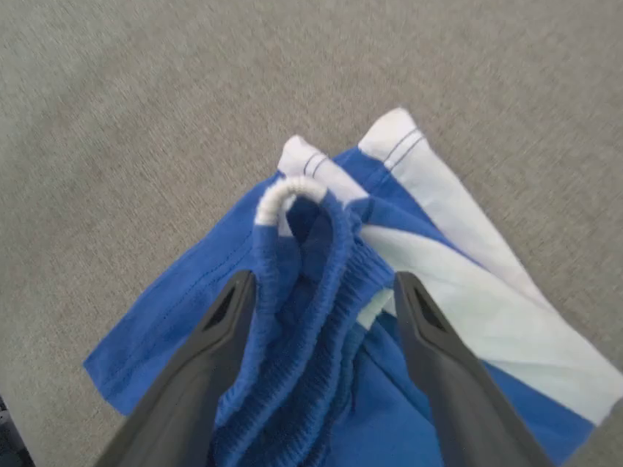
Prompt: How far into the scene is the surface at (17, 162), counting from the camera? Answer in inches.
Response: 9.0 inches

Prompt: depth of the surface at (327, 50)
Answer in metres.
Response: 0.203 metres

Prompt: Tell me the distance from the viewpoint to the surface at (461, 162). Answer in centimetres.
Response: 17.5 centimetres

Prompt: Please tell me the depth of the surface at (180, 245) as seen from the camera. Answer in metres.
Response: 0.187 metres

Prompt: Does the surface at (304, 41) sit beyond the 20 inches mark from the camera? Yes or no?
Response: No

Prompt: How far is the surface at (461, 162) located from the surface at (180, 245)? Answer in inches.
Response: 5.8 inches

